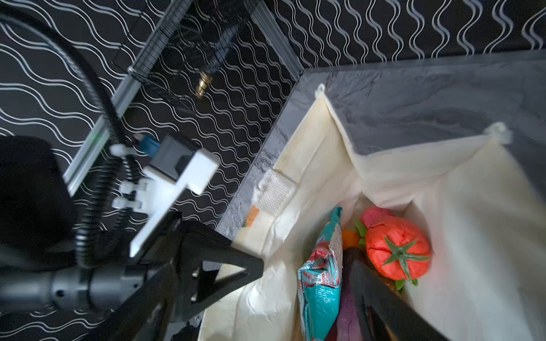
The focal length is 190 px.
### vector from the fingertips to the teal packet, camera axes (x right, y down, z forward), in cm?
(7.4, 8.9, 14.7)

